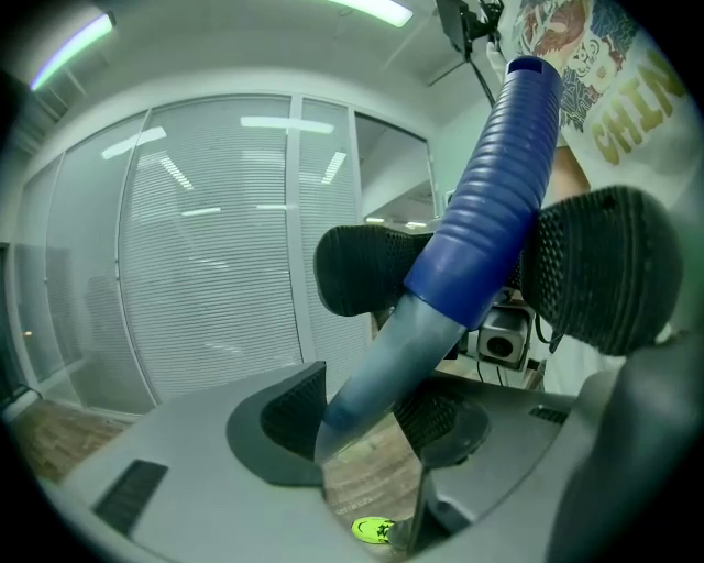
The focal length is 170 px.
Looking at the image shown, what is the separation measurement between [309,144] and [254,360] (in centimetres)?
162.1

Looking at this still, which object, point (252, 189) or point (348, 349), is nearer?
point (252, 189)

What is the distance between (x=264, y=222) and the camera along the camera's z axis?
0.965 metres

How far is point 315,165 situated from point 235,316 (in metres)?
1.190

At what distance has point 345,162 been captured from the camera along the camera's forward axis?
116.7 centimetres

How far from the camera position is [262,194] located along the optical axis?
94.1 centimetres

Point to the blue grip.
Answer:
[495, 209]

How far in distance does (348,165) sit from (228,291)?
4.183 ft

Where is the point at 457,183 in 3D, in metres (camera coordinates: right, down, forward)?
(1.005, -0.985, 1.378)

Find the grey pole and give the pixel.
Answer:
[378,364]

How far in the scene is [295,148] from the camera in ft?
3.241

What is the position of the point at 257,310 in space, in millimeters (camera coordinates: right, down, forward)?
(-642, 193, 980)

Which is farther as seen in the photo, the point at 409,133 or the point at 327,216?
the point at 409,133

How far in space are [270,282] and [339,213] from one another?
68.9 cm

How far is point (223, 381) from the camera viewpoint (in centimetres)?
86.5

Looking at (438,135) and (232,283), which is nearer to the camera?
(232,283)

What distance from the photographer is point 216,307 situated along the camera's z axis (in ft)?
2.825

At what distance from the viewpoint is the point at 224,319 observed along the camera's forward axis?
34.92 inches

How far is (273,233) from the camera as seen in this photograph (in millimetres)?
995
